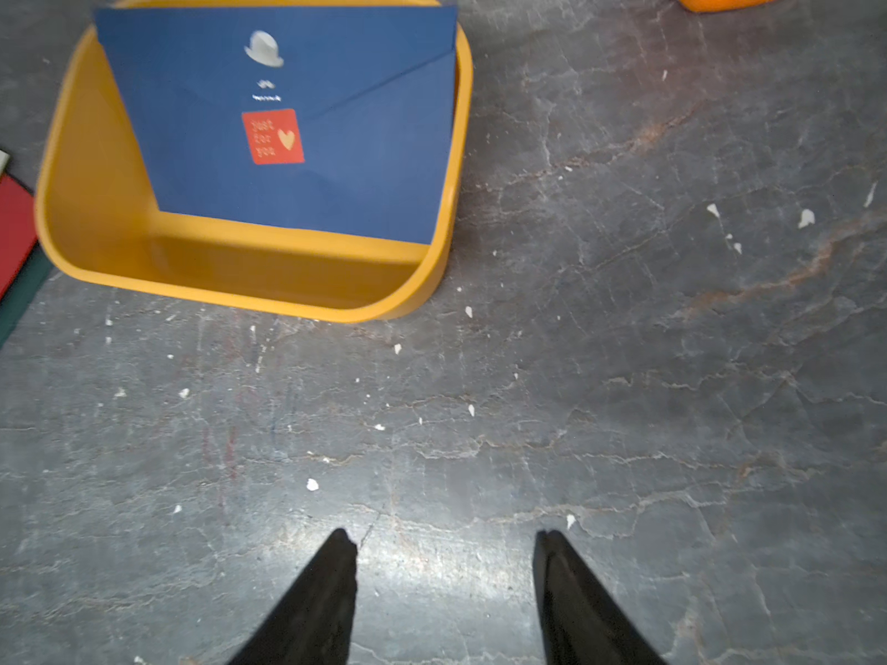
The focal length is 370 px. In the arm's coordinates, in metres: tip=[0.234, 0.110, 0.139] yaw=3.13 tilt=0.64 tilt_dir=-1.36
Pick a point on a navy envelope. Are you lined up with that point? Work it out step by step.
Navy envelope: at (365, 77)
Spot straight below the gripper: (488, 461)
Error right in the image ≈ -0.054 m
Error up in the image ≈ 0.180 m
Image right, in the arm's axes = (cos(yaw), sin(yaw)) = (cos(3.13), sin(3.13)) = (-1.000, 0.012)
Image up, in the arm's axes = (-sin(yaw), cos(yaw)) = (-0.012, -1.000)
Move = error right × image right + error up × image up = -0.054 × (-1.000, 0.012) + 0.180 × (-0.012, -1.000) = (0.052, -0.181) m
Goal = tip + move = (0.234, 0.110) + (0.052, -0.181) = (0.286, -0.071) m
Distance to move = √(0.052² + (-0.181)²) = 0.188 m
Lined up (within 0.02 m)? 0.188 ≥ 0.02, so no
